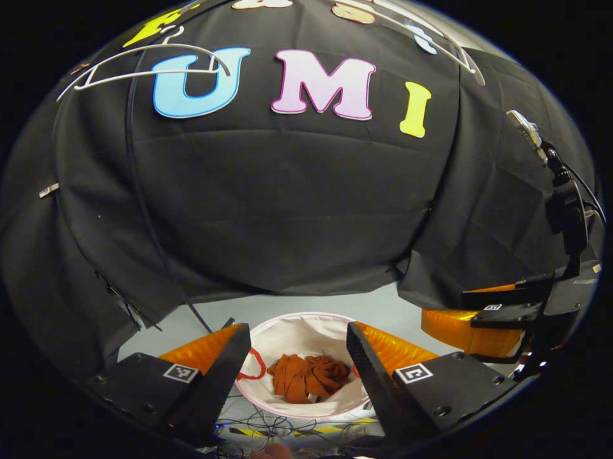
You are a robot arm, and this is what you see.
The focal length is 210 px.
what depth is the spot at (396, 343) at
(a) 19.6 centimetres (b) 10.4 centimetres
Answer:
(b) 10.4 centimetres
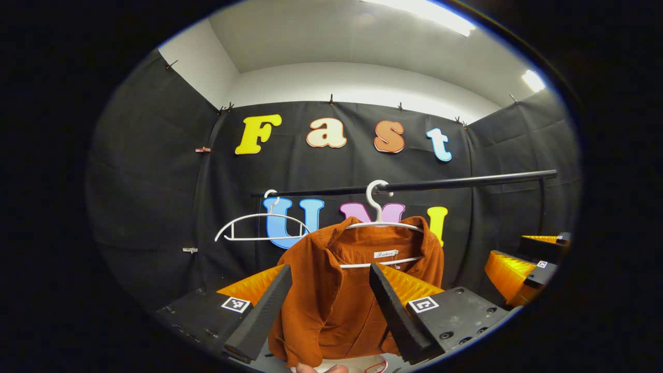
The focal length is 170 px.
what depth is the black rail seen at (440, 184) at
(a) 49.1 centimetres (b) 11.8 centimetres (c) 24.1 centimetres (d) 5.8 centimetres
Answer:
(c) 24.1 centimetres
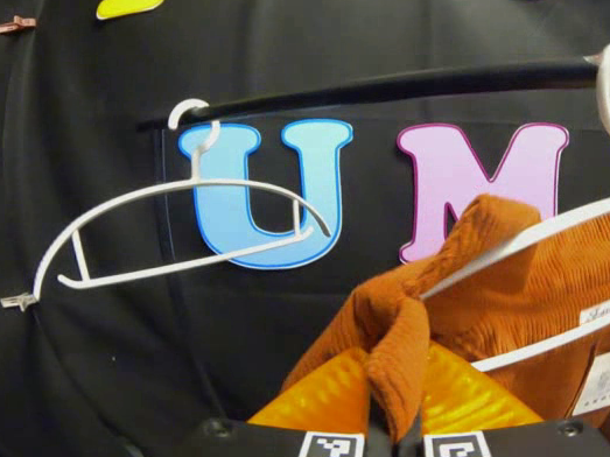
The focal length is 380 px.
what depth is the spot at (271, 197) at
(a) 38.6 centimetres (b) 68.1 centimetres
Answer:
(b) 68.1 centimetres
